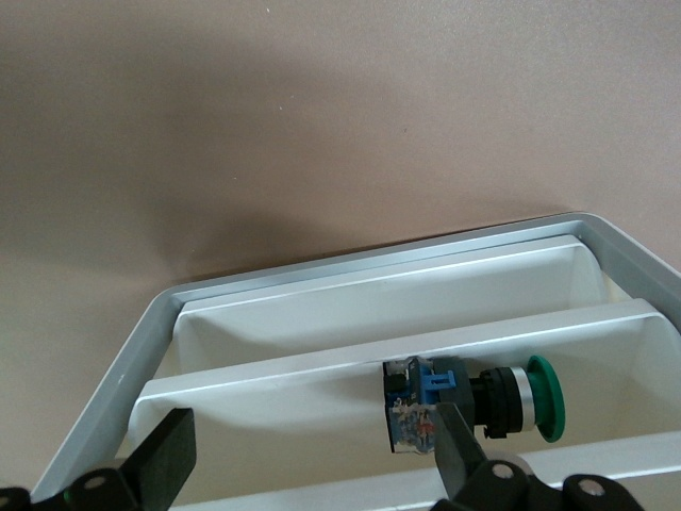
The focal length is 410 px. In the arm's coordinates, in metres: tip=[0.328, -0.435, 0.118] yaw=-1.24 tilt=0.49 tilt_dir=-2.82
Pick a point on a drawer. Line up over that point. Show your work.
Drawer: at (309, 426)
Going straight down, the gripper lands at: (326, 261)
Error right in the picture: about -0.008 m
Error up in the picture: about -0.044 m
Picture right, in the arm's axes = (cos(yaw), sin(yaw)) = (cos(-1.24), sin(-1.24)) = (0.325, -0.946)
Picture up, in the arm's axes = (-sin(yaw), cos(yaw)) = (0.946, 0.325)
Move = error right * picture right + error up * picture up = -0.008 * (0.325, -0.946) + (-0.044) * (0.946, 0.325) = (-0.044, -0.007) m
Target = tip + move = (0.328, -0.435) + (-0.044, -0.007) = (0.284, -0.442) m
Distance to move = sqrt((-0.044)^2 + (-0.007)^2) = 0.045 m
Lined up before the move (within 0.02 m)? 0.045 >= 0.02, so no
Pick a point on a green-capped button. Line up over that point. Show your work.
Green-capped button: at (500, 399)
Going straight down, the gripper lands at: (326, 261)
Error right in the picture: about 0.078 m
Error up in the picture: about -0.007 m
Picture right, in the arm's axes = (cos(yaw), sin(yaw)) = (cos(-1.24), sin(-1.24)) = (0.325, -0.946)
Picture up, in the arm's axes = (-sin(yaw), cos(yaw)) = (0.946, 0.325)
Move = error right * picture right + error up * picture up = 0.078 * (0.325, -0.946) + (-0.007) * (0.946, 0.325) = (0.019, -0.076) m
Target = tip + move = (0.328, -0.435) + (0.019, -0.076) = (0.347, -0.511) m
Distance to move = sqrt(0.019^2 + (-0.076)^2) = 0.078 m
Lined up before the move (within 0.02 m)? 0.078 >= 0.02, so no
